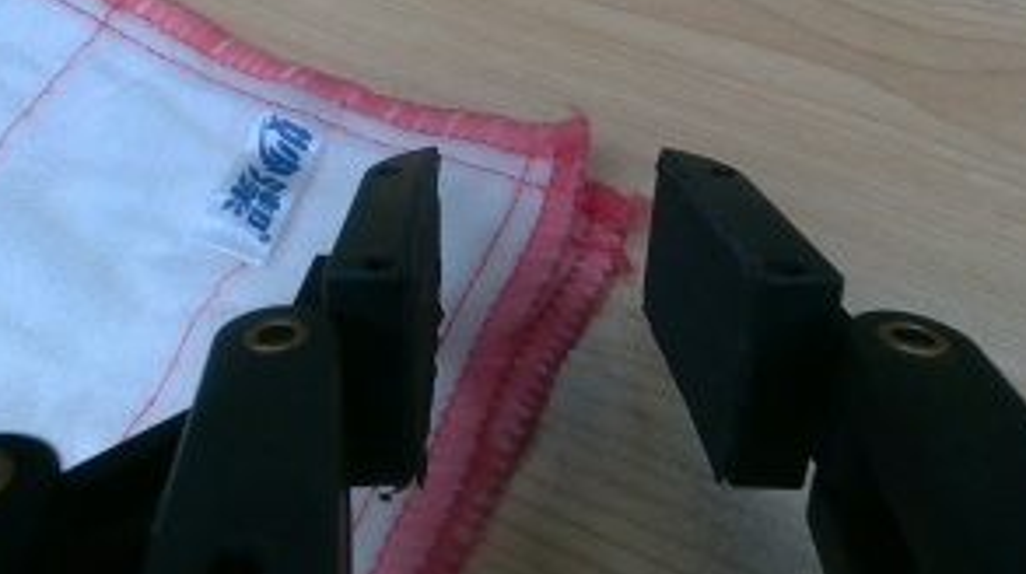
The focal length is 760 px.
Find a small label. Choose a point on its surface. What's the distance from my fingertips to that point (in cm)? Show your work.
Where the fingertips would meet: at (531, 225), depth ≈ 11.2 cm
Small label: at (274, 162), depth ≈ 13.4 cm
Ahead = object depth − fingertip depth = 13.4 − 11.2 = 2.2 cm
Right of the fingertips ≈ -4.3 cm
Down from the fingertips ≈ -1.0 cm
Total distance = √(ahead² + right² + down²) = √(2.2² + (-4.3)² + (-1.0)²) = 4.9 cm
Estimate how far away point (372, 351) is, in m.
0.075
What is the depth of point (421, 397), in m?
0.083
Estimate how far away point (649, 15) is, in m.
0.156
